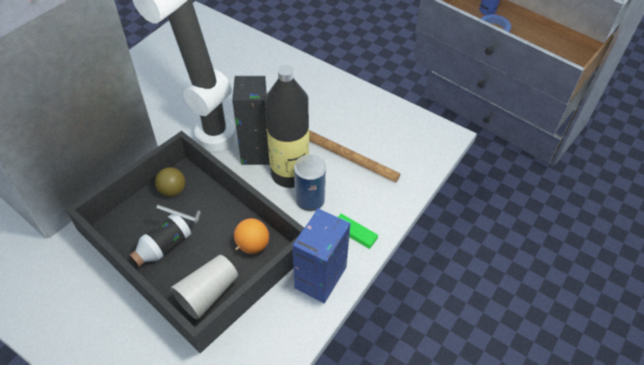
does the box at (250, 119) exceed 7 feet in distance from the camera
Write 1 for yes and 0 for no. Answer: 0
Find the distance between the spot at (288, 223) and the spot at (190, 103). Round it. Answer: 1 foot
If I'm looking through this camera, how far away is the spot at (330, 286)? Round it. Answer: 4 feet
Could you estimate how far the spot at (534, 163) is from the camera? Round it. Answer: 8 feet
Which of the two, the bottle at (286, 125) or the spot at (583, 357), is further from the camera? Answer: the spot at (583, 357)
